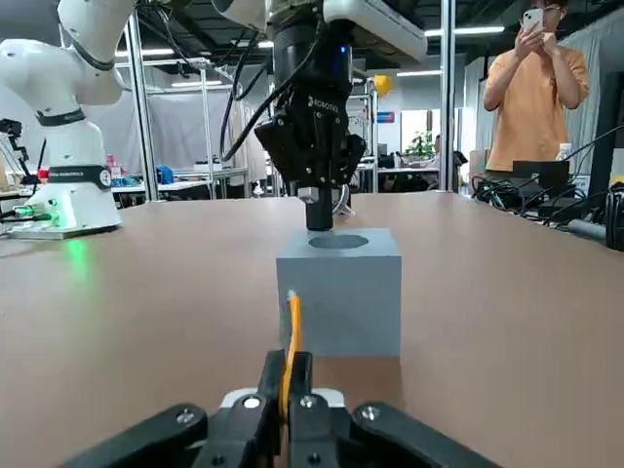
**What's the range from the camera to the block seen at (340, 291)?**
0.270 m

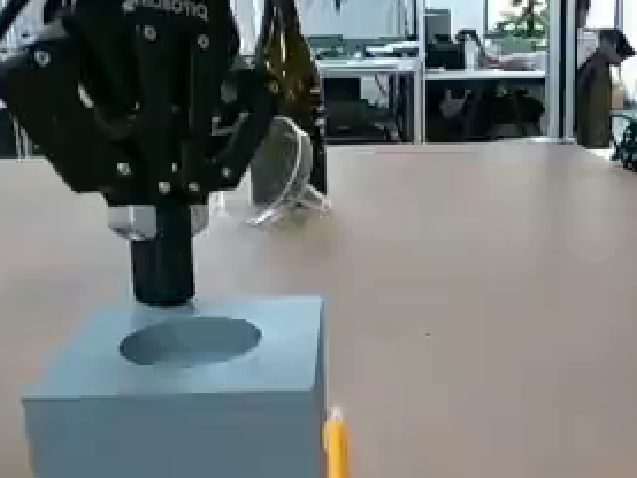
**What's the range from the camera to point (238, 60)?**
0.380 m

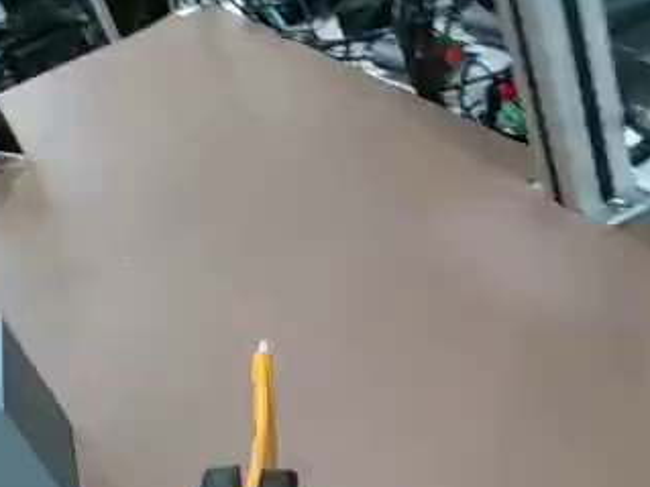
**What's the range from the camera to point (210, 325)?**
0.500 m

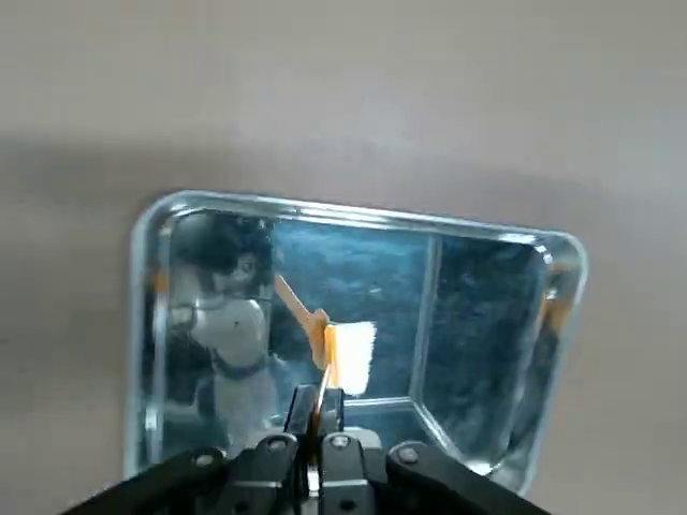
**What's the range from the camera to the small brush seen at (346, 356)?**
0.201 m

